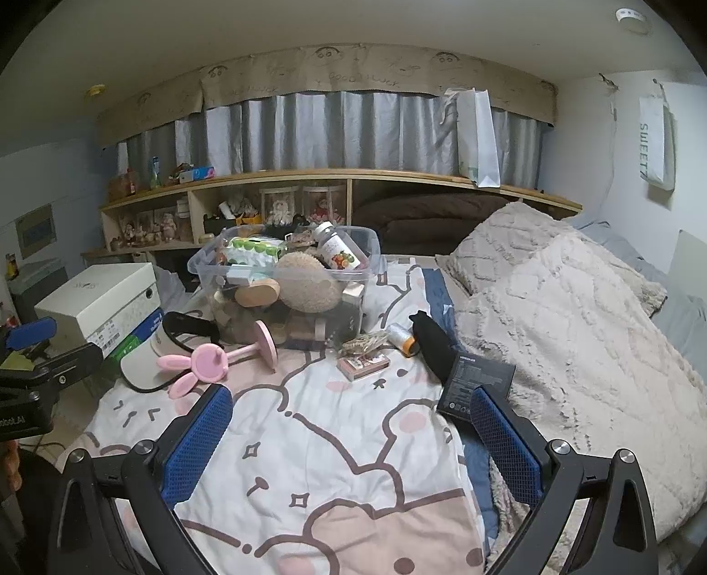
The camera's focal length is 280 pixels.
Tell me which of point (390, 96) and point (281, 301) sits nearer to the lens. Looks like point (281, 301).
Is point (223, 354) less than 30 cm out from the lens? Write 1 for yes and 0 for no. 0
What's the z-distance of point (380, 128) from the camera? Round it. 115 cm.
Does point (440, 461) fall at a range of less than 13 cm from the camera? Write 1 for yes and 0 for no. 0
